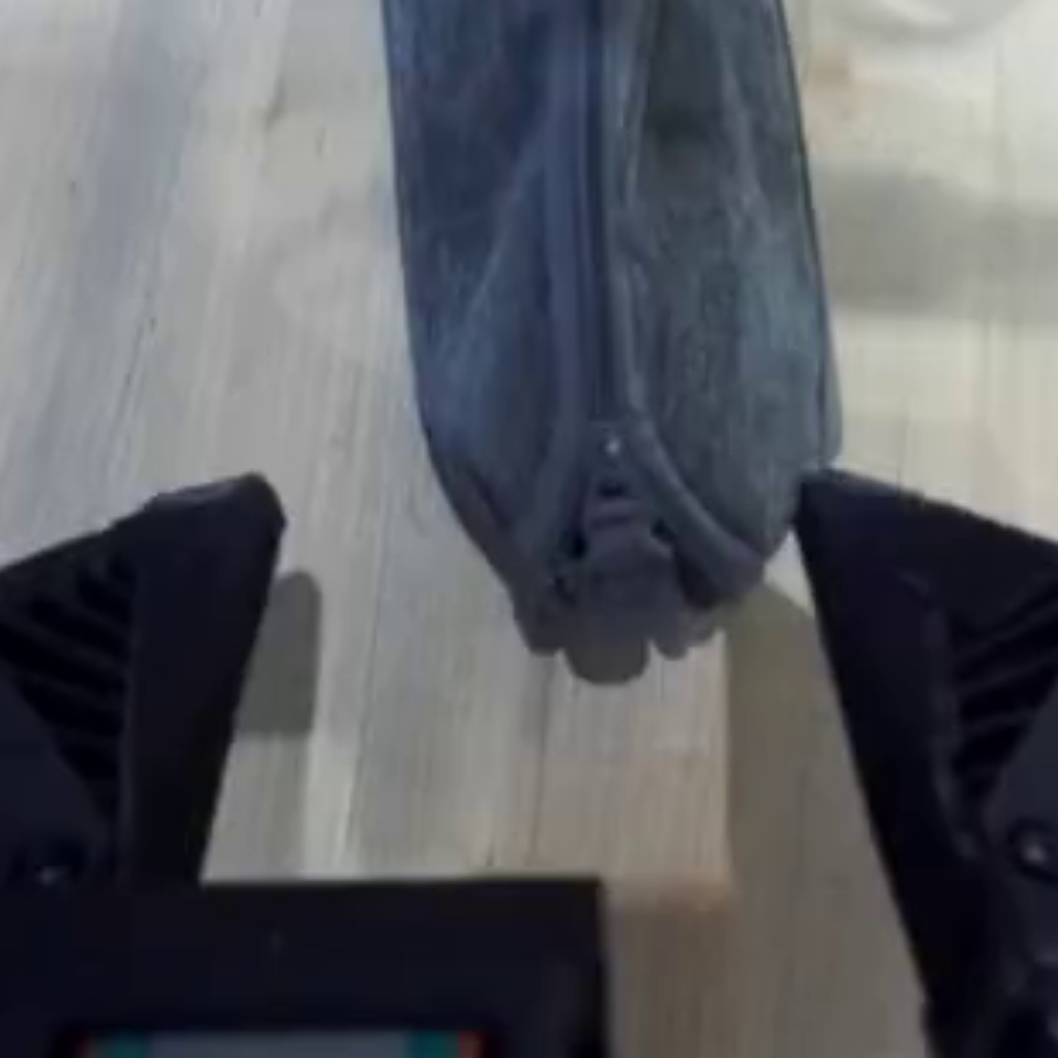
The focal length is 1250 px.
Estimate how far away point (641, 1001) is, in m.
0.247
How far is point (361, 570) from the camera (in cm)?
26.3
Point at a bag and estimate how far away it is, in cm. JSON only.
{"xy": [607, 234], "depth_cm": 19.8}
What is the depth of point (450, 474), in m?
0.232
